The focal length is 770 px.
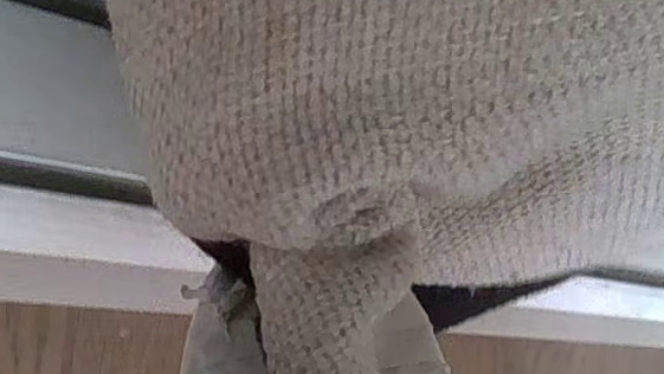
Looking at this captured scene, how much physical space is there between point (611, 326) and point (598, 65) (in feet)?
1.024

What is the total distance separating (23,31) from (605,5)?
0.477 feet

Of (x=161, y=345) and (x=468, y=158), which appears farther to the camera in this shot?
(x=161, y=345)

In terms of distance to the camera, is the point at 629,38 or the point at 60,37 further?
the point at 60,37

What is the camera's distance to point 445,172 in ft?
0.363

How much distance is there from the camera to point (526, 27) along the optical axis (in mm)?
105

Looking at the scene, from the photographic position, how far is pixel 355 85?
0.334 feet

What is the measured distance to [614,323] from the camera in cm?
39.7

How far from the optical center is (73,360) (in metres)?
0.282

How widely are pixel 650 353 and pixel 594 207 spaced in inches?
19.03

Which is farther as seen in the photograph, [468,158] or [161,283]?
[161,283]

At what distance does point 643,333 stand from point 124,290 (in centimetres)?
29.3

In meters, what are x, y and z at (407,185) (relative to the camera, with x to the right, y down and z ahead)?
(0.010, 0.000, 0.110)

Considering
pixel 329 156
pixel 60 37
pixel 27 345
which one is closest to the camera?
pixel 329 156

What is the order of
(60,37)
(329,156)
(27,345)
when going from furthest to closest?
(27,345), (60,37), (329,156)

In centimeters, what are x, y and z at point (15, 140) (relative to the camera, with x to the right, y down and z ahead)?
(-8.3, -1.3, 19.8)

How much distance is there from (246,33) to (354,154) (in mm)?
21

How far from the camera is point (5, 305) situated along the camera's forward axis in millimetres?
263

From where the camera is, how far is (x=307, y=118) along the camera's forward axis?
10.2cm

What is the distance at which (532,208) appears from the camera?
125mm

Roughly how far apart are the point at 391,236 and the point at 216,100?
32mm

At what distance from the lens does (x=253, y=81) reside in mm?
102

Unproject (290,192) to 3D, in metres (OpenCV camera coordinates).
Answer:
(-0.006, 0.001, 0.104)
